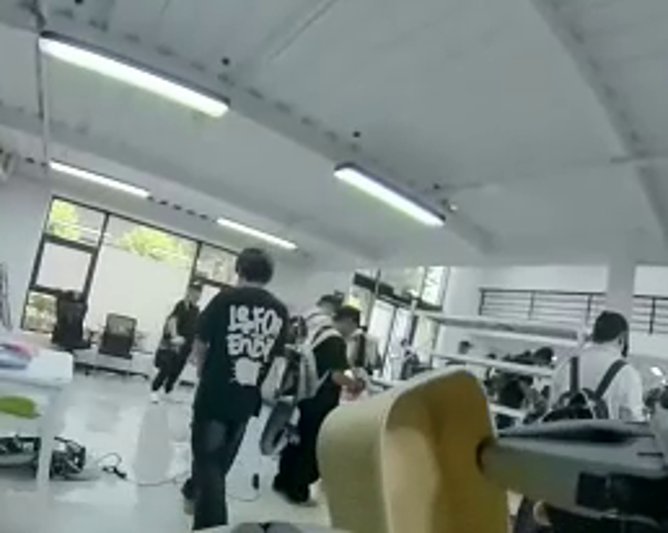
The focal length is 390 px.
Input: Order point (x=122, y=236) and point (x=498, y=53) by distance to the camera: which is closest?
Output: point (x=498, y=53)
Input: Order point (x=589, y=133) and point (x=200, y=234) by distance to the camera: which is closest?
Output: point (x=589, y=133)
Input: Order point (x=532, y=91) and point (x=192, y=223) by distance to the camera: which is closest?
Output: point (x=532, y=91)
